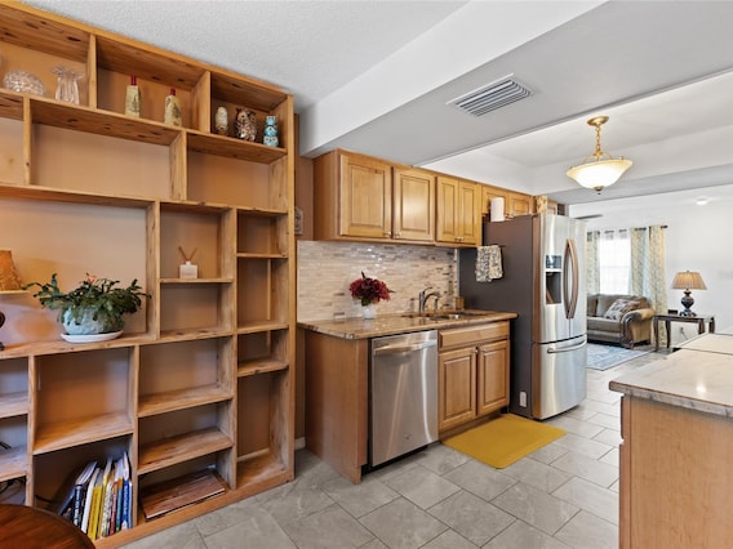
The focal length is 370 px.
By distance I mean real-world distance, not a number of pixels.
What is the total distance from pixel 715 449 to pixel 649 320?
677 cm

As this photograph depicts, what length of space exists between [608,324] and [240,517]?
267 inches

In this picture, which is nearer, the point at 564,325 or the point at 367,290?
the point at 367,290

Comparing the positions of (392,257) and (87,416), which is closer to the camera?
(87,416)

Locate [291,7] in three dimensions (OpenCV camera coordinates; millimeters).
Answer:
(-357, -1256, 1721)

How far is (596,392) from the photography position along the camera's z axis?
4302 mm

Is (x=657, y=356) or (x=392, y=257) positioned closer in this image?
(x=392, y=257)

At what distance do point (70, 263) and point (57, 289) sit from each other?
0.26 meters

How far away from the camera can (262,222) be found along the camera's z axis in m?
2.65

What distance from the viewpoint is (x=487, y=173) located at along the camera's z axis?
13.5 ft

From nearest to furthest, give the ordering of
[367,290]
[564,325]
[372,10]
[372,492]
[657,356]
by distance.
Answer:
[372,10], [372,492], [367,290], [564,325], [657,356]

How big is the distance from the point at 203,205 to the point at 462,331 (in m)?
2.18

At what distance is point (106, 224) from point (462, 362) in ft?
8.89

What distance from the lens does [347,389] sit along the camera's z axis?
2.46 m

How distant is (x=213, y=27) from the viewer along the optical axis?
185cm

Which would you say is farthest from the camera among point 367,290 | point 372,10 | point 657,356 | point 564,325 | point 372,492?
point 657,356

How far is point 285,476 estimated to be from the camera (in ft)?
7.79

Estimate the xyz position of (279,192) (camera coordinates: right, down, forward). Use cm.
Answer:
(-60, -56, 251)

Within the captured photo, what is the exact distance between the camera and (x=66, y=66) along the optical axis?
1.93 metres

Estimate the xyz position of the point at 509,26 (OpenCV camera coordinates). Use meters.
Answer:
(0.59, -1.04, 1.57)

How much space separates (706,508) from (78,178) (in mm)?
3043

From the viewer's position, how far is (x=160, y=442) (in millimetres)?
2140

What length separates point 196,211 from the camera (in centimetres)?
230
